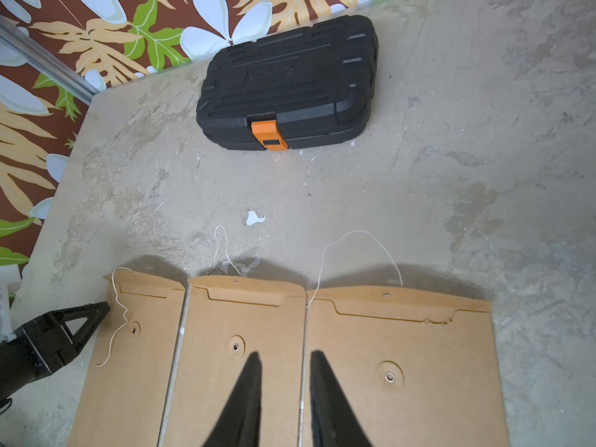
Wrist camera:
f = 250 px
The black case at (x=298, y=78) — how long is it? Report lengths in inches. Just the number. 9.9
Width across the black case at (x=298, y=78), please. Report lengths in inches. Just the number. 6.2
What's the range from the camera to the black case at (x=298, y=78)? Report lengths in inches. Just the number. 12.4
